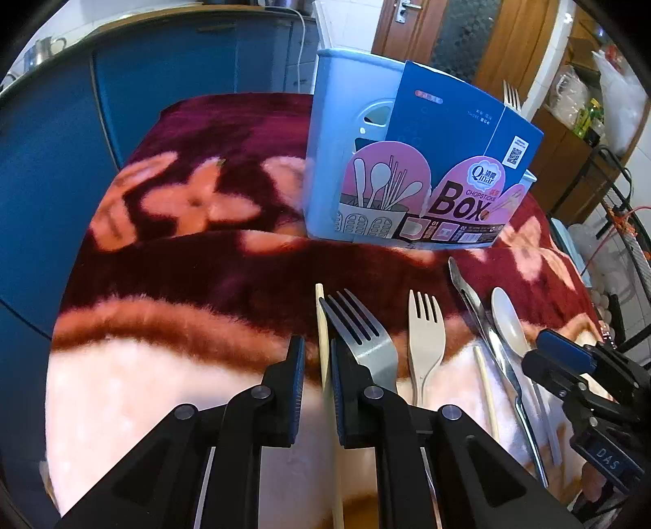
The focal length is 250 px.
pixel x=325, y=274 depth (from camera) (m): 0.148
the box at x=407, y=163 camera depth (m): 0.119
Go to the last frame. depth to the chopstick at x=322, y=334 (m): 0.124
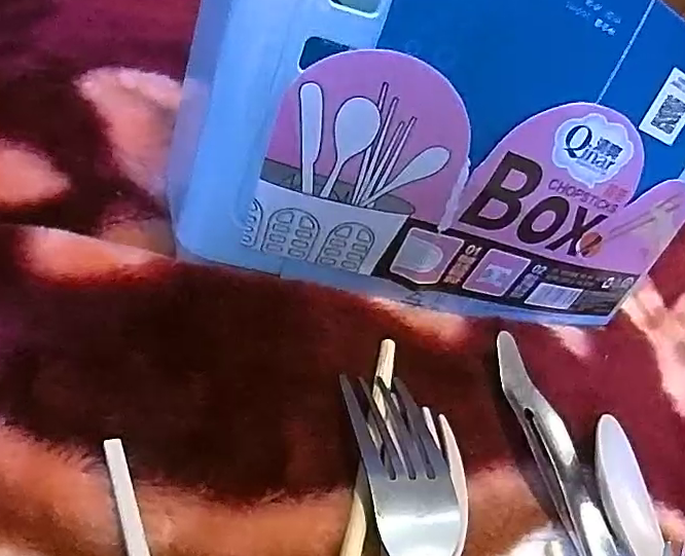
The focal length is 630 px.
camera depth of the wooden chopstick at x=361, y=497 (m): 0.141
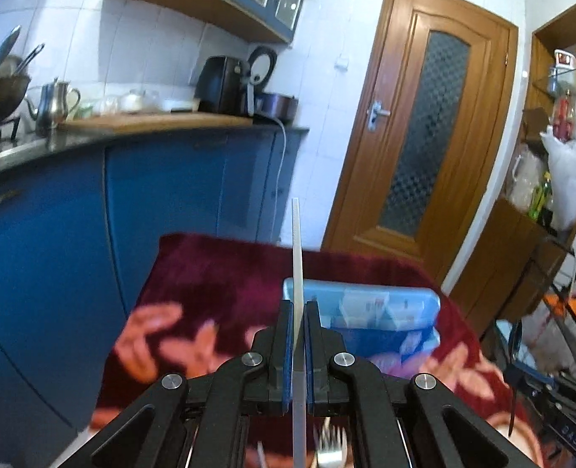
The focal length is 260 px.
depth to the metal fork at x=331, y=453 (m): 0.181
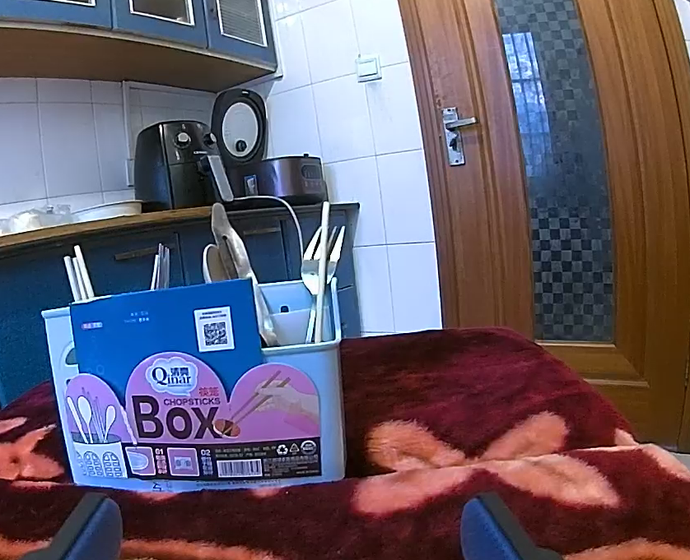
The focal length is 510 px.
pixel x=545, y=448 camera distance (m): 0.304
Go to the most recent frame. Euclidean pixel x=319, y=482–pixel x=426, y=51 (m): 1.493
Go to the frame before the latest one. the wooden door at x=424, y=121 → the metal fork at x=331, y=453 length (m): 1.507
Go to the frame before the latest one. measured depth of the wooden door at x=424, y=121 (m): 1.204
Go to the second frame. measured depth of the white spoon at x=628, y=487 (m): 0.179
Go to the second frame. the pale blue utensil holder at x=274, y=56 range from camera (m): 0.147
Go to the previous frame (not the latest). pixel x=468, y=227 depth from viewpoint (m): 1.294
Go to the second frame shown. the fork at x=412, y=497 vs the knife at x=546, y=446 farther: knife
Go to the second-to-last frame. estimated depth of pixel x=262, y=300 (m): 0.385
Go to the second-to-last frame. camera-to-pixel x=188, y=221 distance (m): 0.796
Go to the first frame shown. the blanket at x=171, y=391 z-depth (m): 0.100
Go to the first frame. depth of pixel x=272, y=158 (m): 0.211
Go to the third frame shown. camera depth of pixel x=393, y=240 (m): 1.507
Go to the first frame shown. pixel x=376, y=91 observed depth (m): 0.094
